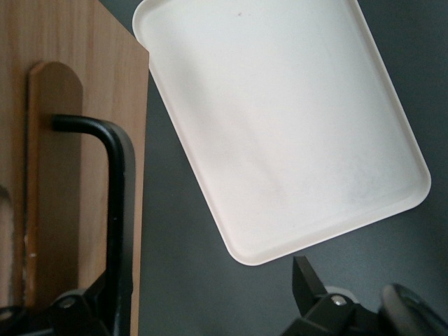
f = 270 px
To get my fingers lined up with the thin black handle near x=119, y=211, which way and how far do I move sideways in m?
0.035 left

quick check: the cream tray near x=281, y=119 left or right of the tool tip
right

